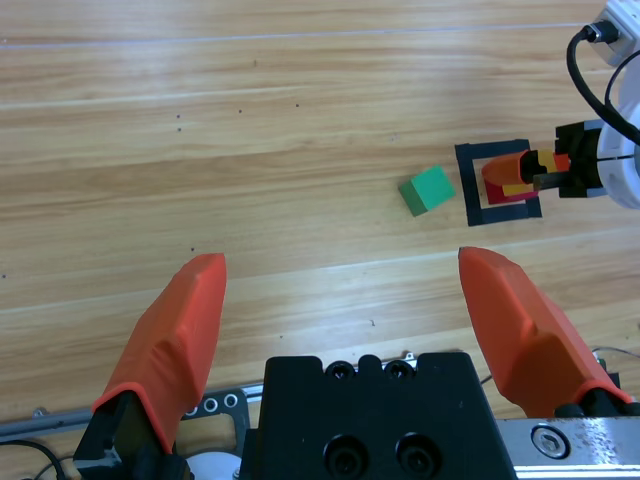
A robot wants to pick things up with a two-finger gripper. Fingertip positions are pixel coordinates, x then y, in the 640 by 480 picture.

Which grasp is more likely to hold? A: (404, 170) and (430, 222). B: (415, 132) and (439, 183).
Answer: A

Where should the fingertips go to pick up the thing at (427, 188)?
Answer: [[408, 168], [438, 217]]

